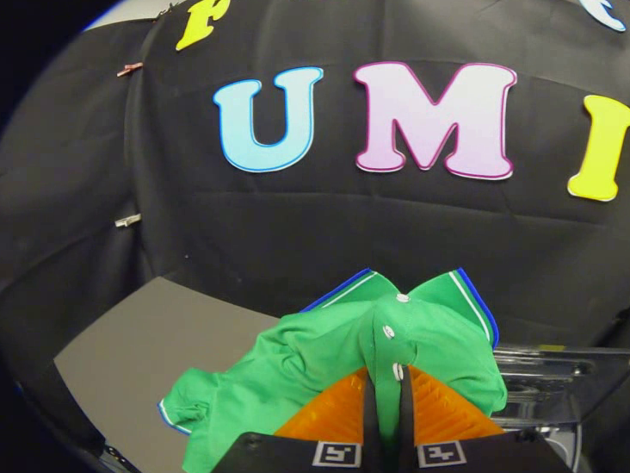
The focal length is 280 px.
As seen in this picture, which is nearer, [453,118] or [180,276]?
[453,118]

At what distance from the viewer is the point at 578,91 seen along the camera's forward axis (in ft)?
1.147

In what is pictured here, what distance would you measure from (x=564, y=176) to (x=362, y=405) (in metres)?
0.702

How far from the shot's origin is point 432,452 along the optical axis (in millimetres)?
52

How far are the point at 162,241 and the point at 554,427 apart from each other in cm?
137.4

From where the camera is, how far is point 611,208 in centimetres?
40.6

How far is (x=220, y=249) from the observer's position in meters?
0.991

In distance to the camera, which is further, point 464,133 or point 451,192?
point 451,192

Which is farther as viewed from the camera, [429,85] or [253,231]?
[253,231]

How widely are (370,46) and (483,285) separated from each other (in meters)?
0.792

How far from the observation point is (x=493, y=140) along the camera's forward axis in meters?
0.507

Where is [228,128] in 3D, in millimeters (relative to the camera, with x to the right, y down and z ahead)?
(-281, -366, 771)

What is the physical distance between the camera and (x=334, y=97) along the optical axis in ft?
2.080

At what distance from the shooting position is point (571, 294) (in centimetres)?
53.7

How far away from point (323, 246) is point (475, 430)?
0.759 m

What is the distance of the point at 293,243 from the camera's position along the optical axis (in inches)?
33.57

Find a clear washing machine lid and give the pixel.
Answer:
(573, 371)

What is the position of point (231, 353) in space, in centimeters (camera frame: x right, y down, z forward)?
(-11.2, 15.8, 30.9)

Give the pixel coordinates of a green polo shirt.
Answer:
(316, 364)

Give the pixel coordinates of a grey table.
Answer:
[135, 346]
